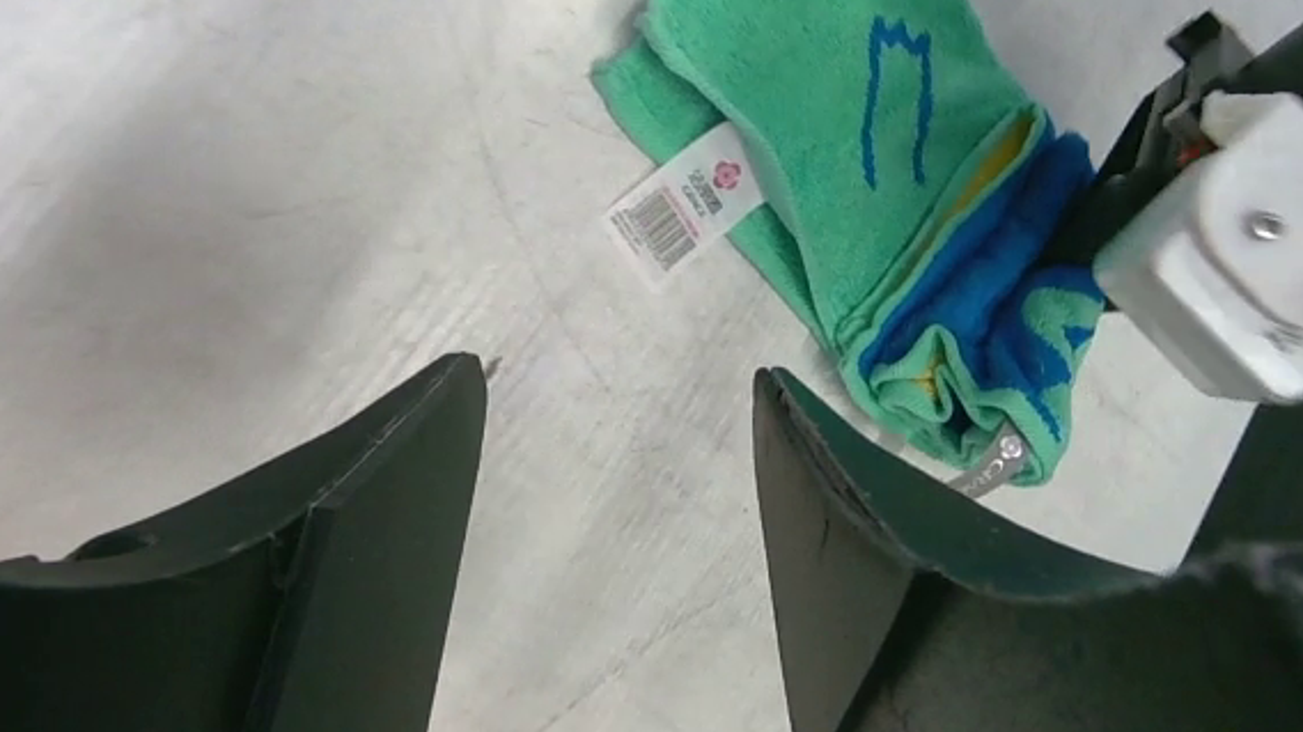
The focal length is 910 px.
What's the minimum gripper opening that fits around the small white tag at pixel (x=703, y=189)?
2.9cm wide.
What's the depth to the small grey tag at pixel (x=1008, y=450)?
The depth is 28.0cm.
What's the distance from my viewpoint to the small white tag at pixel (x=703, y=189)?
Depth: 28.1cm.
